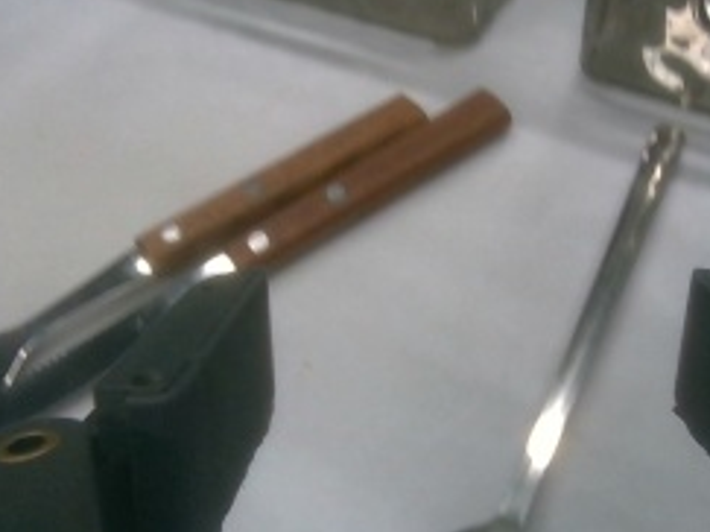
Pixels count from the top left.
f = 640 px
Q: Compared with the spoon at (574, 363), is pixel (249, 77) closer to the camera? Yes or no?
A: No.
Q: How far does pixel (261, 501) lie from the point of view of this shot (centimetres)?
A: 16.0 cm.
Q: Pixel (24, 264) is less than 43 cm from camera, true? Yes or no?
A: Yes.
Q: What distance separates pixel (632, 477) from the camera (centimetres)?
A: 14.3 cm.
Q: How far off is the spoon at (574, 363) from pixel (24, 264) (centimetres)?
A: 17.6 cm.
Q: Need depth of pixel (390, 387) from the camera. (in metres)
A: 0.168 m.
